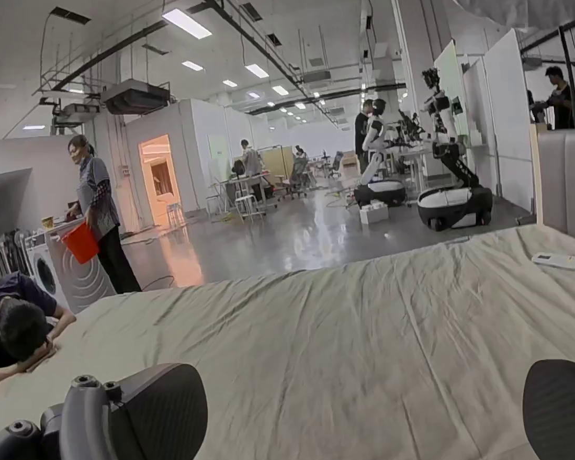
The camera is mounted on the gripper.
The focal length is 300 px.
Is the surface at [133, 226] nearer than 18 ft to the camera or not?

No.

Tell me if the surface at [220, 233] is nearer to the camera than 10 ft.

No.

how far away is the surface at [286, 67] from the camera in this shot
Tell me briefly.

Roughly 23.4 ft.

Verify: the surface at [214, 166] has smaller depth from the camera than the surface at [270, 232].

No.

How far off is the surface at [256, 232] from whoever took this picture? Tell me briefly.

Around 14.9 ft.

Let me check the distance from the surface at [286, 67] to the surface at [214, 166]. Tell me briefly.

Roughly 10.3 ft in a straight line.

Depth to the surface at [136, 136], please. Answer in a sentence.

The camera is 23.9 ft from the surface at [136, 136].

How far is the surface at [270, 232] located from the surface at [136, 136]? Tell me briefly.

Close to 18.0 ft.

